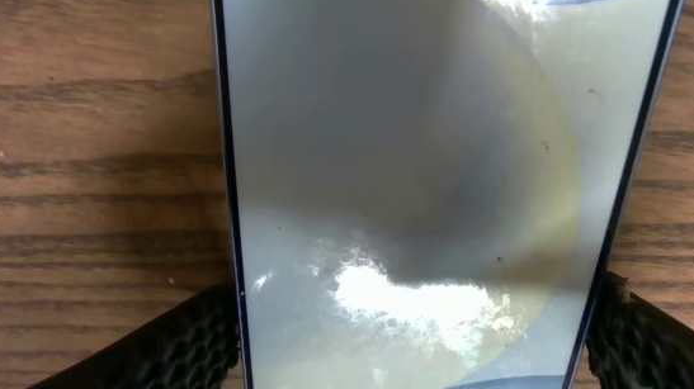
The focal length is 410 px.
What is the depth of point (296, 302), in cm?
8.6
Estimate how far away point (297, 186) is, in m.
0.077
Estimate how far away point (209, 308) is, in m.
0.083
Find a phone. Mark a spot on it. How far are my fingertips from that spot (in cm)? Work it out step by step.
Where the fingertips would meet: pixel (395, 307), depth ≈ 9.5 cm
Phone: pixel (442, 58), depth ≈ 6.9 cm
Ahead = object depth − fingertip depth = 6.9 − 9.5 = -2.6 cm
Right of the fingertips ≈ 0.8 cm
Down from the fingertips ≈ -5.1 cm
Straight-line distance = √(ahead² + right² + down²) = √((-2.6)² + 0.8² + (-5.1)²) = 5.8 cm
